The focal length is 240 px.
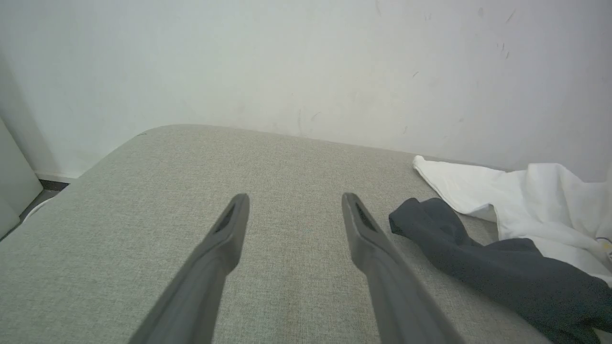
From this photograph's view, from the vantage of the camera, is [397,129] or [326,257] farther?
[397,129]

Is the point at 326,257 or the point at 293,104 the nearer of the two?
the point at 326,257

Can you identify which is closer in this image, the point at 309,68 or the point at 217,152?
the point at 217,152

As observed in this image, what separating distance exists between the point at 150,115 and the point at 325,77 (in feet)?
1.442

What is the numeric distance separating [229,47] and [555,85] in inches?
28.60

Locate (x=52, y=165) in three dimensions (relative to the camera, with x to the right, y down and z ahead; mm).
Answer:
(-766, -6, 681)

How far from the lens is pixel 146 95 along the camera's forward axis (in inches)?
21.63

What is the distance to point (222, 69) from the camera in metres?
0.512

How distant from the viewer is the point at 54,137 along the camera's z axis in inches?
24.53

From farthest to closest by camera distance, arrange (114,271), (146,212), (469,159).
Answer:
1. (469,159)
2. (146,212)
3. (114,271)

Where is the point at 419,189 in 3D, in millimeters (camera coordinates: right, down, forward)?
(156, 31, 316)

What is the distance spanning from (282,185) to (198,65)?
387mm

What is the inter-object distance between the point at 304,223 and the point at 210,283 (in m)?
0.180

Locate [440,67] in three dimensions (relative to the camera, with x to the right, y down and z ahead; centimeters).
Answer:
(29.0, -21.3, 48.9)

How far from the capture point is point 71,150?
0.648 metres

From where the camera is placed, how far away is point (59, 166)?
0.684 metres

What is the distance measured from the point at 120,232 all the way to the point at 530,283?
352 millimetres

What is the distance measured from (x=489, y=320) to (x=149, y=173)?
0.378 metres

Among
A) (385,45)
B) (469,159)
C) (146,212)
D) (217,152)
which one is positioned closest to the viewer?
(146,212)

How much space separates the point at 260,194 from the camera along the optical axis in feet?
0.893

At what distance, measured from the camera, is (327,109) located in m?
0.556

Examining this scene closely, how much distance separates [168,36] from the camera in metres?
0.475

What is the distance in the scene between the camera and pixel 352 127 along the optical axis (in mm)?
579
